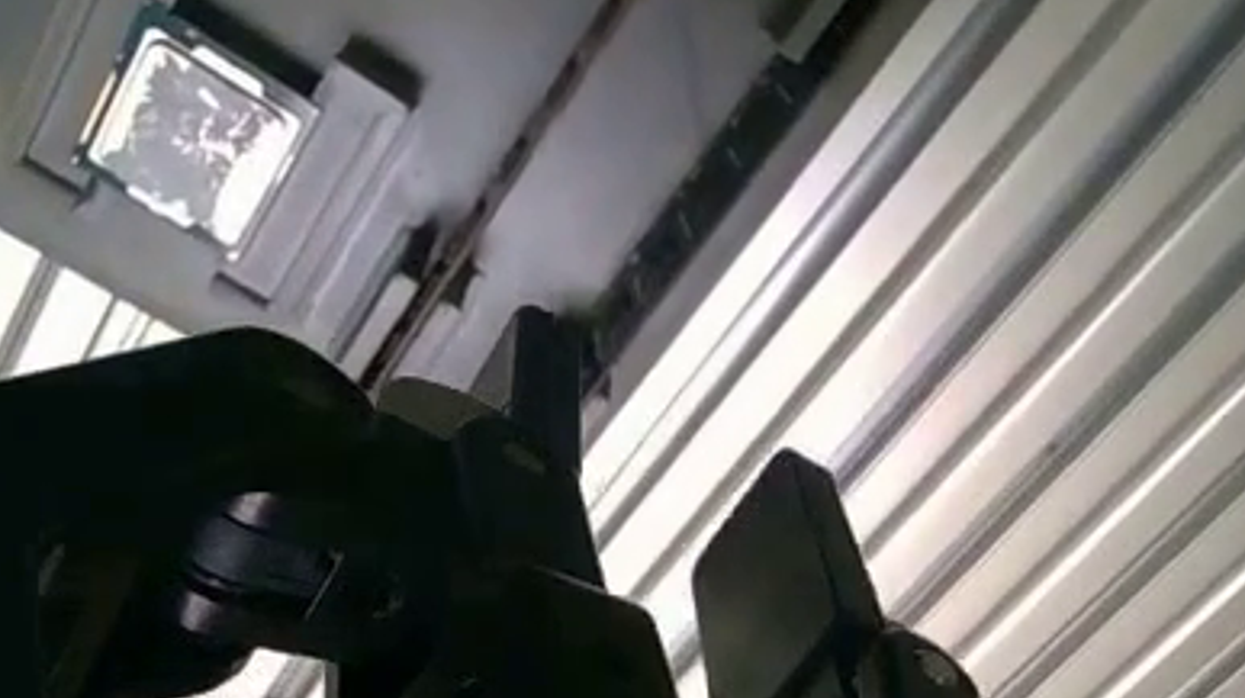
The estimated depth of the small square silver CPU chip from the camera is 24.3 cm.
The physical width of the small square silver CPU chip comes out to 3.6 cm.
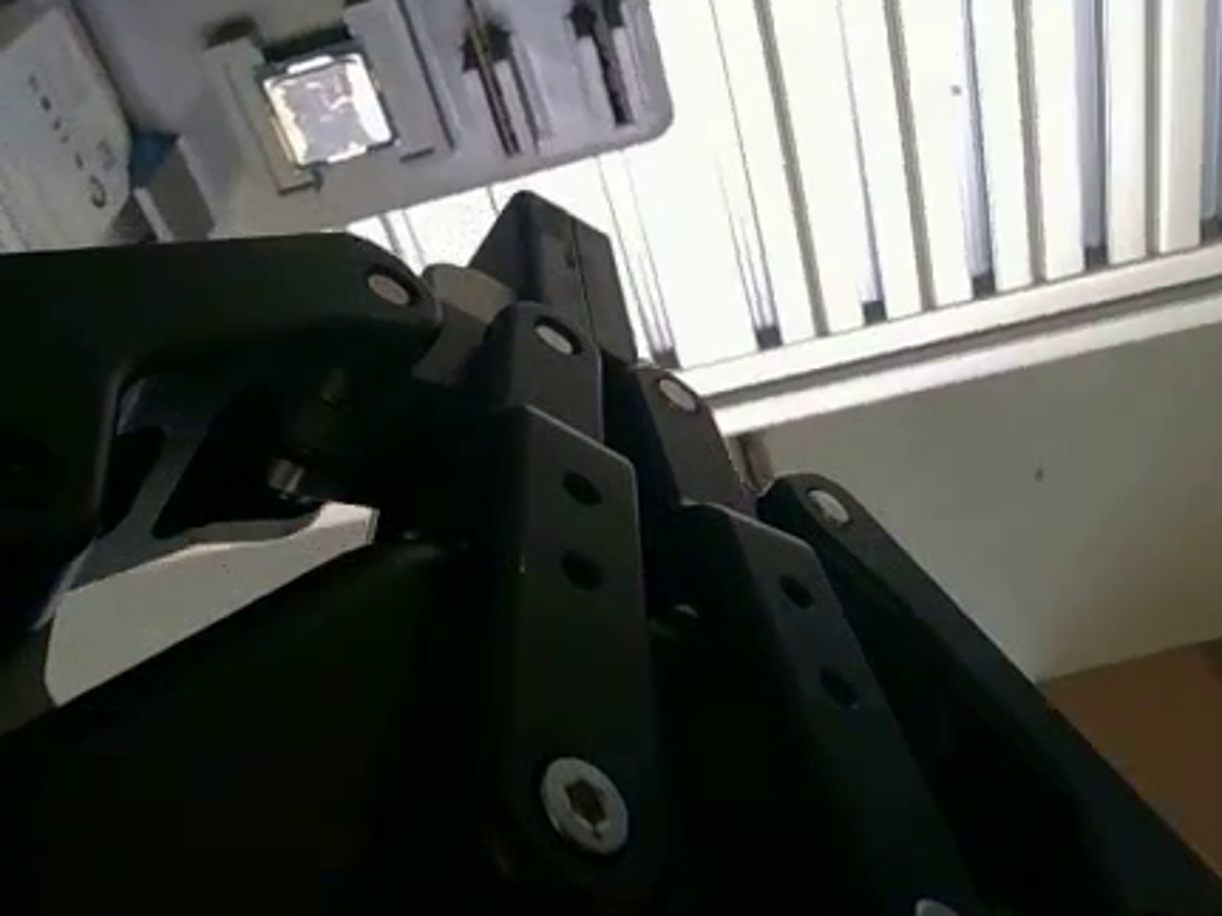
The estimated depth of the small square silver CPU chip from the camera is 35.1 cm.
